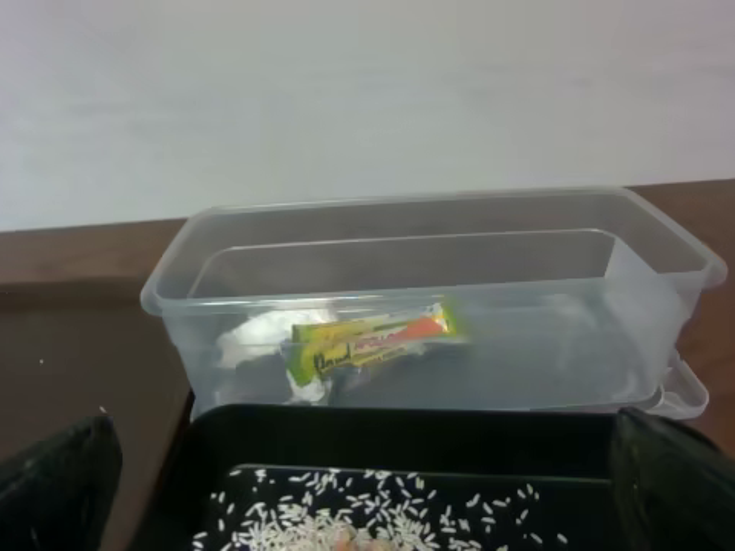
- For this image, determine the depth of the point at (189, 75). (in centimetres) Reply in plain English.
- From the lens, the point at (189, 75) is about 52.6 centimetres away.
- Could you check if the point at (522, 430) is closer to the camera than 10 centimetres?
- Nope
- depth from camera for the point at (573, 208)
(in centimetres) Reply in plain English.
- The distance from the camera to the point at (573, 208) is 36.5 centimetres.
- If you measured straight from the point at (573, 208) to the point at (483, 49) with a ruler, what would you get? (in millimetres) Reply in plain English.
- The segment joining the point at (573, 208) and the point at (483, 49) has a length of 252 millimetres.
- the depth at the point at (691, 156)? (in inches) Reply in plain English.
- Relative to the camera, the point at (691, 156) sits at a depth of 23.7 inches.
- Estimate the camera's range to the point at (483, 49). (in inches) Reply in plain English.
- The point at (483, 49) is at a depth of 20.7 inches.
